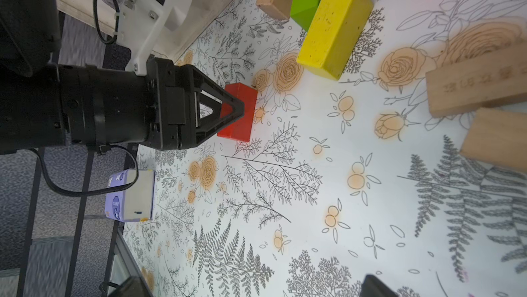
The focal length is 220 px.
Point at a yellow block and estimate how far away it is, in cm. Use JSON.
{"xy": [344, 10], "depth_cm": 16.9}
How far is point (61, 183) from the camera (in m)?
0.546
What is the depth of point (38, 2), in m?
0.131
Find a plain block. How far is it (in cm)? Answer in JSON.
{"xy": [500, 130], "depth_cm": 11.3}
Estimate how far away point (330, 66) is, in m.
0.183
